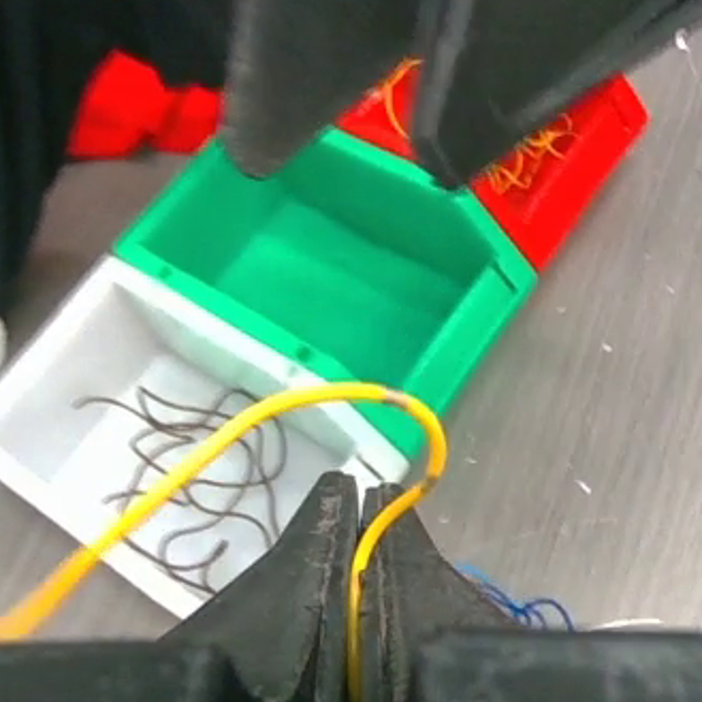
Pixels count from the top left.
- real length of the green box? Use a full sentence.
- From one end to the other, the green box is roughly 0.184 m.
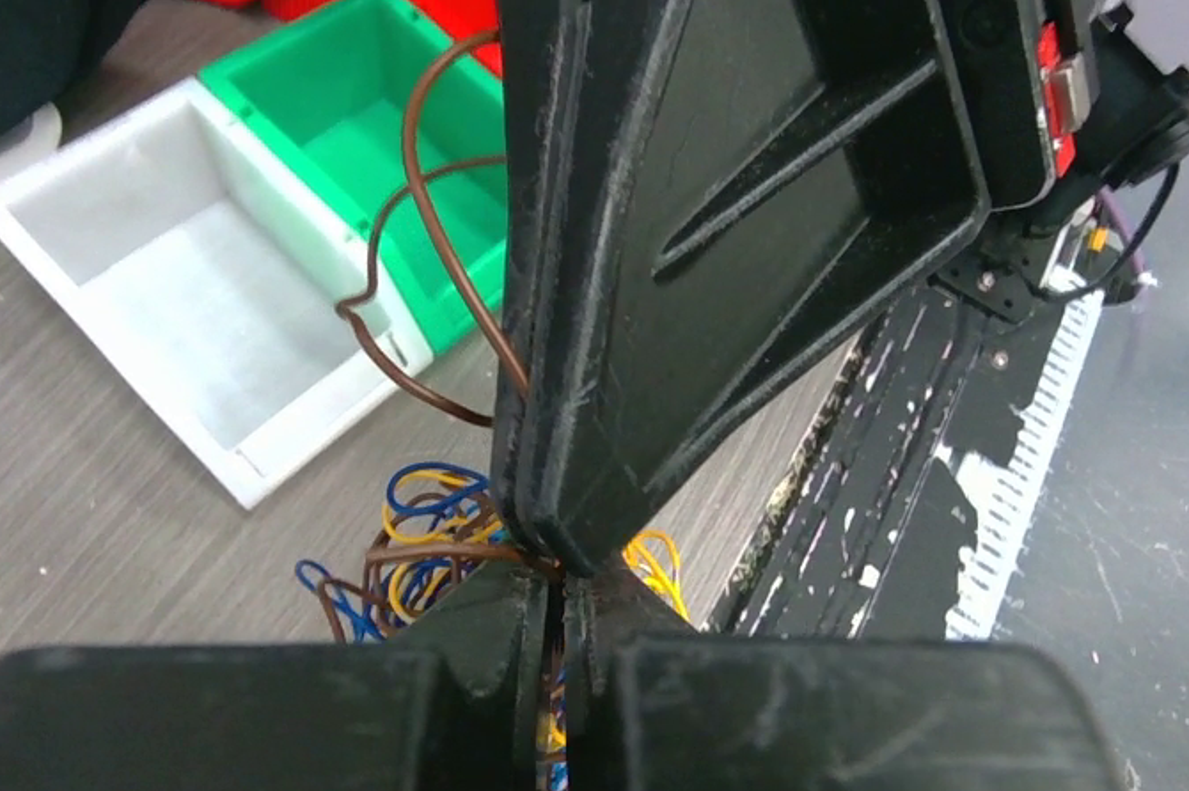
- real length of the white tray near (187, 250)? Use a full sentence.
- From one end to the other, the white tray near (187, 250) is roughly 0.185 m.
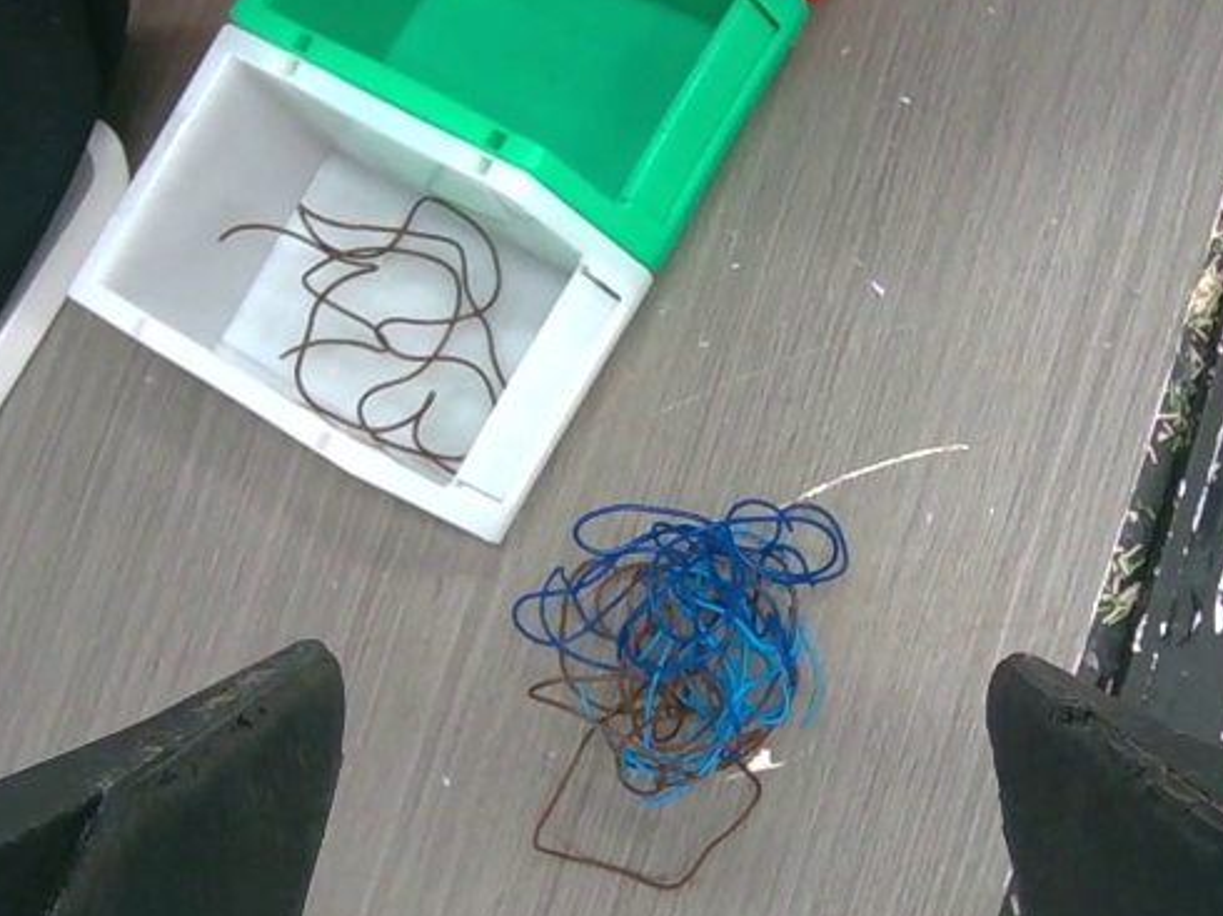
- real length of the white bin? Use a full sentence.
- From one end to the other, the white bin is roughly 0.186 m.
